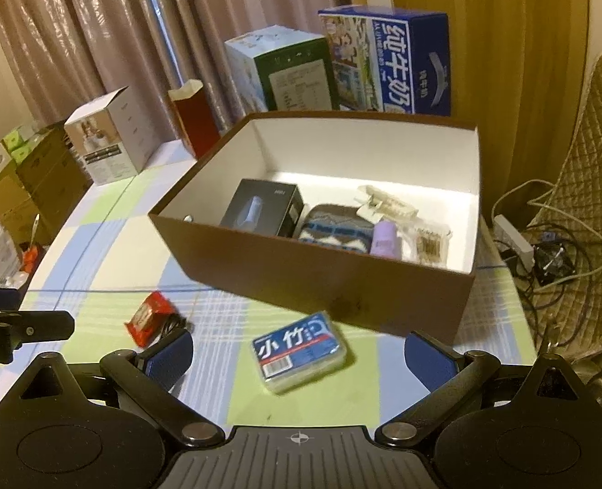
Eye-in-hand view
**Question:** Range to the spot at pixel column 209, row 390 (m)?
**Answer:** Roughly 0.324 m from the viewpoint.

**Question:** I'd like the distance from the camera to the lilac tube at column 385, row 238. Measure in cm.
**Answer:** 38.4 cm from the camera.

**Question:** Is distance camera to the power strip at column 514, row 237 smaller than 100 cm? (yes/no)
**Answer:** Yes.

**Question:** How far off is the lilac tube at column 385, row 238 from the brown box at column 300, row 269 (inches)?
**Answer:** Somewhere around 5.0 in.

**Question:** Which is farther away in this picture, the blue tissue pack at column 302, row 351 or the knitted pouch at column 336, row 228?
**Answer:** The knitted pouch, it's more distant.

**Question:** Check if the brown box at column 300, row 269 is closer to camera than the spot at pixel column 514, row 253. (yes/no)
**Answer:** Yes.

